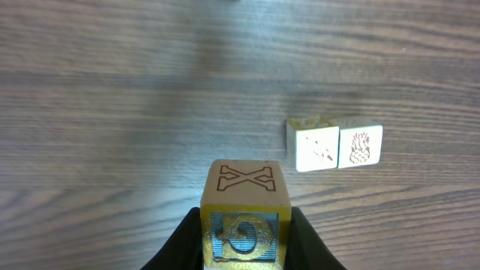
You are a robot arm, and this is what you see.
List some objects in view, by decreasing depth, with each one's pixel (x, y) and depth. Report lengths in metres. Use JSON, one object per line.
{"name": "white cube block", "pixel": [361, 138], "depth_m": 0.167}
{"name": "white cube block", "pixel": [312, 144], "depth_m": 0.166}

